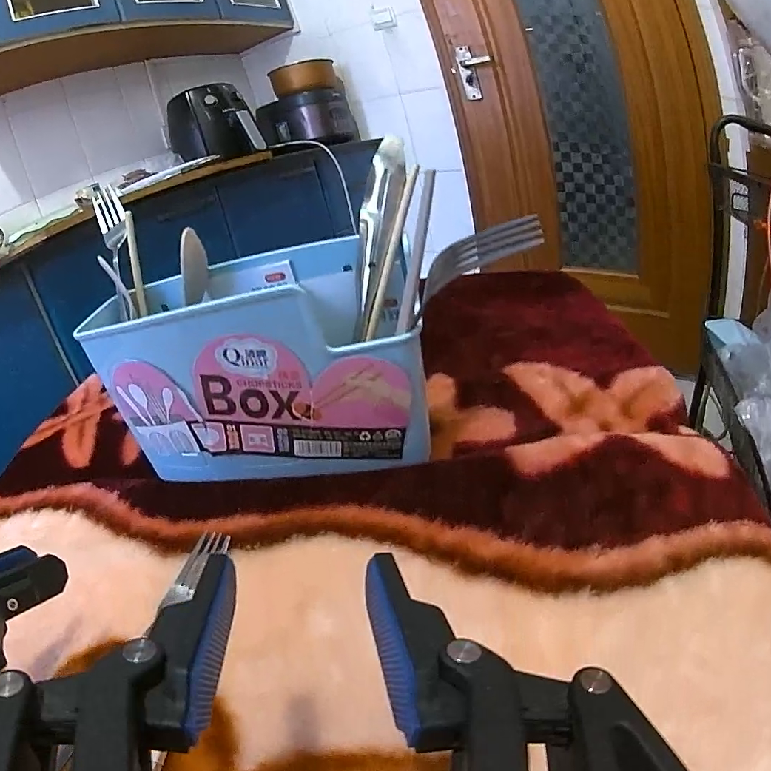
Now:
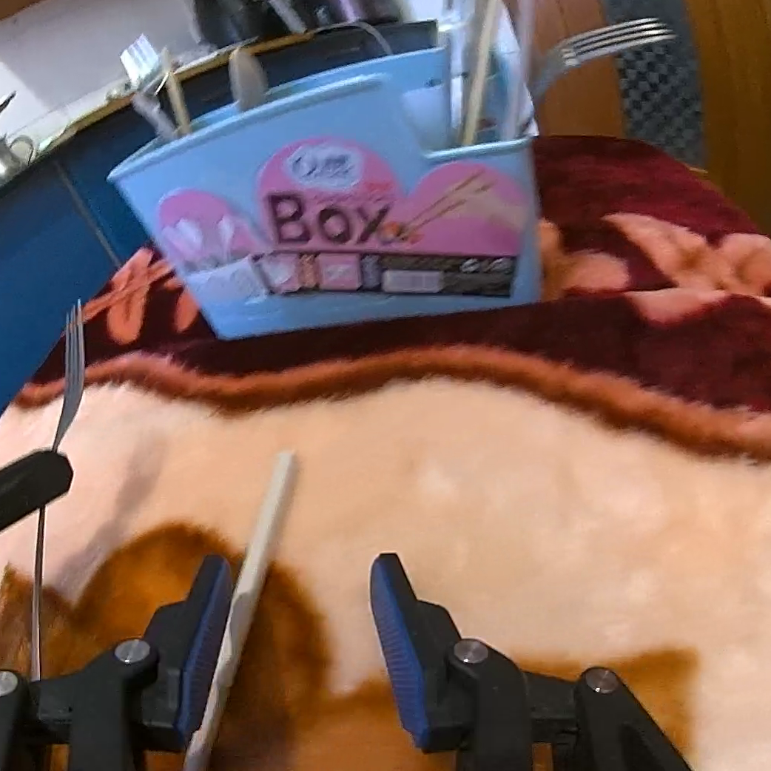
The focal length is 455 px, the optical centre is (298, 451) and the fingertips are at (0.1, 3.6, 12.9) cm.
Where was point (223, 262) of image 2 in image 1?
[164, 422]
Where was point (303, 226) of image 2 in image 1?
[229, 402]
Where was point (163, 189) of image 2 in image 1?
[118, 356]
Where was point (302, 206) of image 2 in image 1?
[228, 386]
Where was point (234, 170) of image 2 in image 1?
[175, 352]
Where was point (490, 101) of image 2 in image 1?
[395, 283]
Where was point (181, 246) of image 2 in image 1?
[130, 403]
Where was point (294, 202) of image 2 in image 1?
[222, 382]
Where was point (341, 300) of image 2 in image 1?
[260, 460]
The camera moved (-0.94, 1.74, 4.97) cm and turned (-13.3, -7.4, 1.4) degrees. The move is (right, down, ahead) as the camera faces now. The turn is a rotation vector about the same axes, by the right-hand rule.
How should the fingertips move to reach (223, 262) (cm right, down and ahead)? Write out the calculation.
Match in image 1: (164, 422)
Lens distortion: too large to triangulate
Depth by eye ~ 20.8 cm
Right of the camera ~ -3.7 cm
Down from the camera ~ -9.3 cm
Offset = (right, down, depth) - fingertips = (-3.7, -9.3, 20.8) - (0.1, 3.6, 12.9) = (-3.8, -12.9, 7.9) cm
Between the fingers? no
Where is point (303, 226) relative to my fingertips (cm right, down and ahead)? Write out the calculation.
Match in image 1: (229, 402)
Lens distortion: too large to triangulate
Depth by eye ~ 17.9 cm
Right of the camera ~ 0.2 cm
Down from the camera ~ -9.7 cm
Offset = (right, down, depth) - fingertips = (0.2, -9.7, 17.9) - (0.1, 3.6, 12.9) = (0.1, -13.3, 5.0) cm
Between the fingers? no
